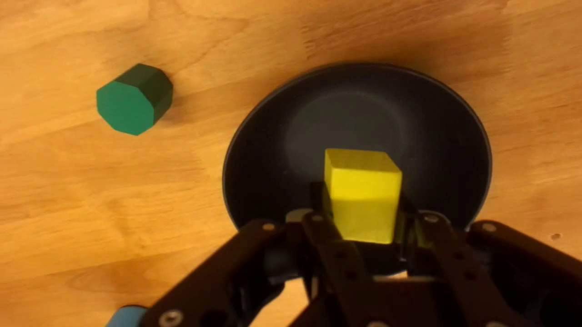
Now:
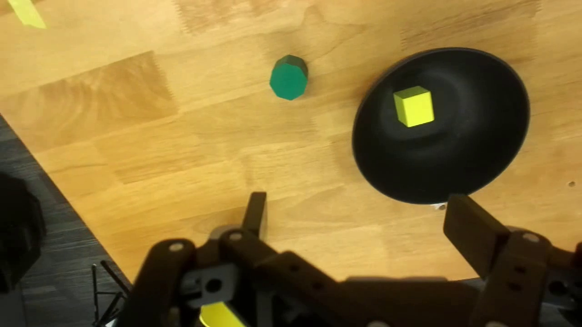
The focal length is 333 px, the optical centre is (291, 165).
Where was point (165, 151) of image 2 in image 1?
[0, 194]
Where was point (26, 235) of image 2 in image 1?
out of view
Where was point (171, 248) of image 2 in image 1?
on the gripper
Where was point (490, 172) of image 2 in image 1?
hidden
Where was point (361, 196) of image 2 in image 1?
hidden
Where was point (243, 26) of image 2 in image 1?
[58, 18]
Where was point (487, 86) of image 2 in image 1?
[434, 116]
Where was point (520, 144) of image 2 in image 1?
[480, 206]
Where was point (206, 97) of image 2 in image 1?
[34, 123]
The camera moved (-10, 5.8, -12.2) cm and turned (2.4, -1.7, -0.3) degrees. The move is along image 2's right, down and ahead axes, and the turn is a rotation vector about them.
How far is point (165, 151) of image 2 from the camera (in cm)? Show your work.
Match in image 1: (0, 194)
Lens distortion: small
Corrected for the turn = (0, 194) rotated by (-2.4, 1.7, 0.3) degrees = (16, 206)
Shift in x = 16 - 165 = -149 px
Pixels from centre = 16 - 291 = -275 px
Depth = (focal length * move right - pixels from centre * move ahead) / shift = (333 * (-10) - (-275) * (-12.2)) / (-149) = (-3330 - 3355) / (-149) = -6685 / (-149) = 44.9 cm
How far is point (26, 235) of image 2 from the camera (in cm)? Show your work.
Match in image 1: out of view, so can't triangulate
Estimated depth: about 154.0 cm
